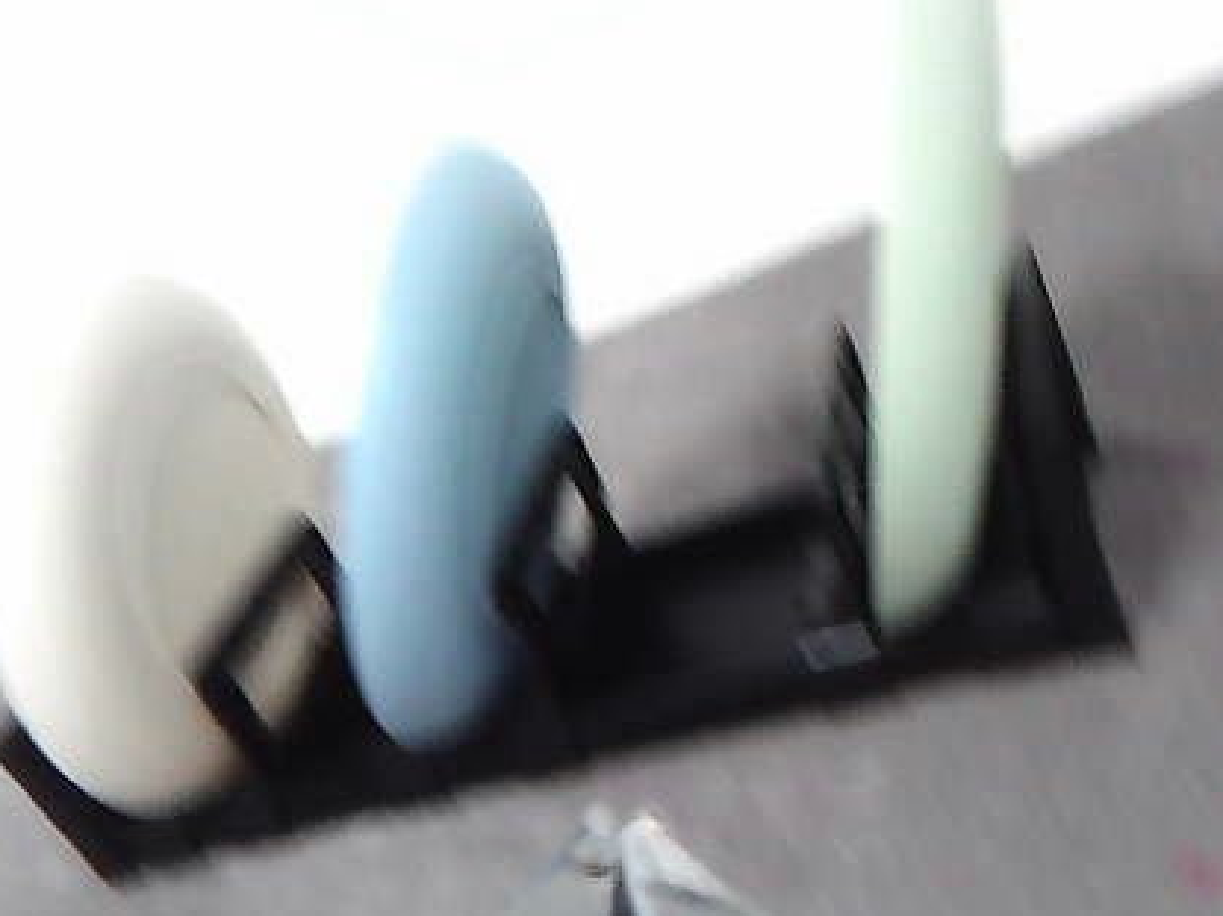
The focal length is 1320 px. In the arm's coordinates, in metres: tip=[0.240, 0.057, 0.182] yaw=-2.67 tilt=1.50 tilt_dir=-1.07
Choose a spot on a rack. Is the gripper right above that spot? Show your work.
Rack: pixel (629, 646)
Going straight down, the gripper lands: below the image
Offset right in the image ~ -0.056 m
Offset up in the image ~ 0.331 m
Image right, in the arm's axes = (cos(yaw), sin(yaw)) = (cos(-2.67), sin(-2.67)) = (-0.891, -0.454)
Image up, in the arm's axes = (-sin(yaw), cos(yaw)) = (0.454, -0.891)
Move = offset right * image right + offset up * image up = -0.056 * (-0.891, -0.454) + 0.331 * (0.454, -0.891) = (0.200, -0.269) m
Goal = tip + move = (0.240, 0.057) + (0.200, -0.269) = (0.440, -0.212) m
Distance to move = sqrt(0.200**2 + (-0.269)**2) = 0.335 m
Lined up (within 0.02 m)? 0.335 >= 0.02, so no
